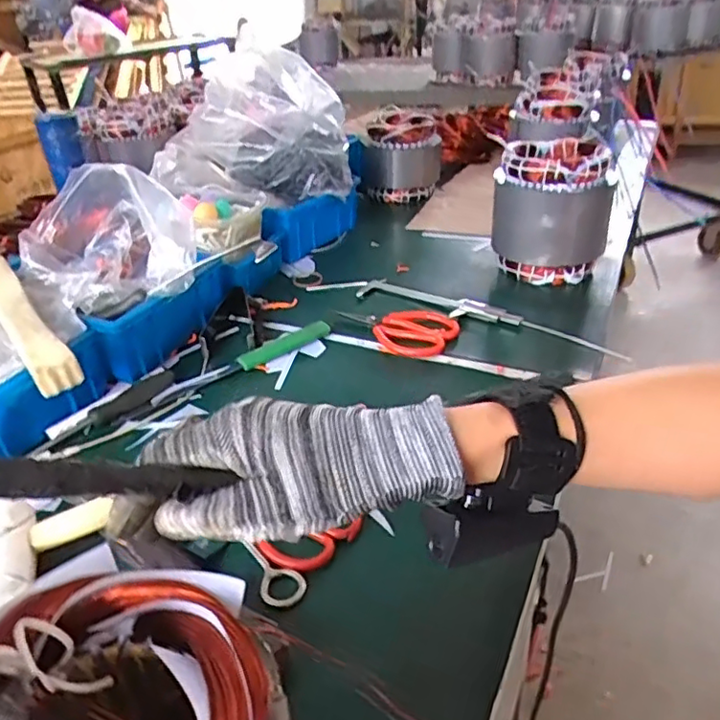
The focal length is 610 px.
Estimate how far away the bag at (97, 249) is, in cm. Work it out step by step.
Edges: (19, 242), (196, 242)
Physical size ≈ 22.0 cm
Apparent size = 196 - 19 = 177 px
Depth = focal length · physical size / apparent size = 610 · 22.0 / 177 = 75.8 cm
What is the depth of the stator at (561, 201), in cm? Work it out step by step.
Edges: (554, 139), (554, 285)
Physical size ≈ 20.0 cm
Apparent size = 285 - 139 = 146 px
Depth = focal length · physical size / apparent size = 610 · 20.0 / 146 = 83.6 cm
